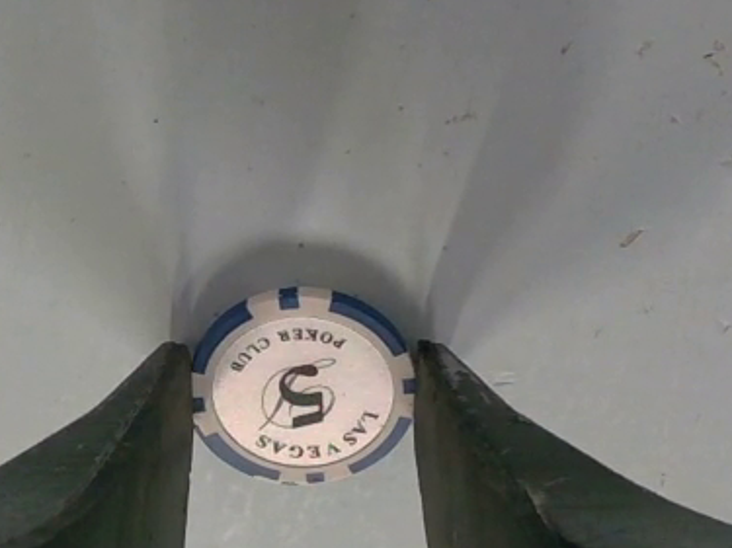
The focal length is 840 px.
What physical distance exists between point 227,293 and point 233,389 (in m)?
0.017

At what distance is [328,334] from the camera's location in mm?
143

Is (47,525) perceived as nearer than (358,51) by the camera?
Yes

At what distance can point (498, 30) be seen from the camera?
0.417 ft

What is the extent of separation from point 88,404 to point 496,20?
0.099m

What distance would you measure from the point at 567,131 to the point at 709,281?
0.127 ft

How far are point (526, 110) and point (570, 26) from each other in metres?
0.014

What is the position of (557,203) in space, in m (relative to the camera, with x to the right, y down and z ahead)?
(0.031, -0.012, 0.140)

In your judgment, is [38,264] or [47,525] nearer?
[47,525]

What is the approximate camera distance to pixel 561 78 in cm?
13.1

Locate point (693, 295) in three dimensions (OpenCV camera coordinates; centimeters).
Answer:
(5.7, 0.4, 15.0)

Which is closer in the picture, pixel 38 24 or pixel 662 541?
pixel 662 541

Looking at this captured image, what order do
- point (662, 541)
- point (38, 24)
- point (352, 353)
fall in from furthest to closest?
point (352, 353), point (38, 24), point (662, 541)

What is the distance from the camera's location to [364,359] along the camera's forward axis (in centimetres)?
14.5

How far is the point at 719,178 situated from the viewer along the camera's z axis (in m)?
0.140

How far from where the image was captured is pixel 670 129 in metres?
0.136

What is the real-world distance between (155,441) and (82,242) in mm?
55

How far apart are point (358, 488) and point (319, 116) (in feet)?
0.249

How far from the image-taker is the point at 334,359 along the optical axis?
0.476ft

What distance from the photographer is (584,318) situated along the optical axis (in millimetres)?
151

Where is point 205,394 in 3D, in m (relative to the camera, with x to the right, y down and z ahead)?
(-0.028, 0.021, 0.147)

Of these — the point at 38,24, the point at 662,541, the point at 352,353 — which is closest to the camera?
the point at 662,541

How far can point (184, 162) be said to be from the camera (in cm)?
13.4
